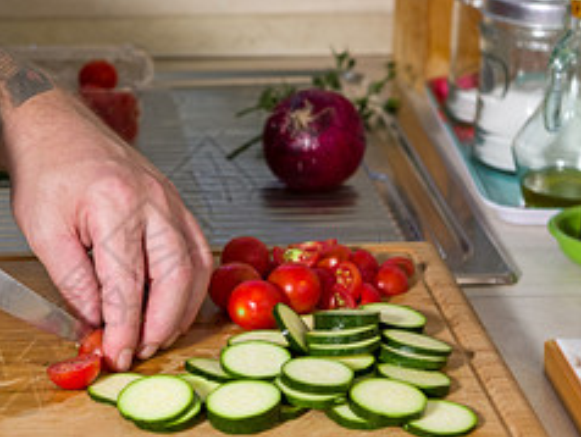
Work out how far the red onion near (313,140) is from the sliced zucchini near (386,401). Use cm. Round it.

40 cm

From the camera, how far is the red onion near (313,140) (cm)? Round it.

163 cm

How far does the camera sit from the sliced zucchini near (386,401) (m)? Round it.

1.26 m

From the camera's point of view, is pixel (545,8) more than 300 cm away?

no

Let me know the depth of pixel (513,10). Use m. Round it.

1.63 m

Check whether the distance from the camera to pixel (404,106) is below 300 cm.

yes

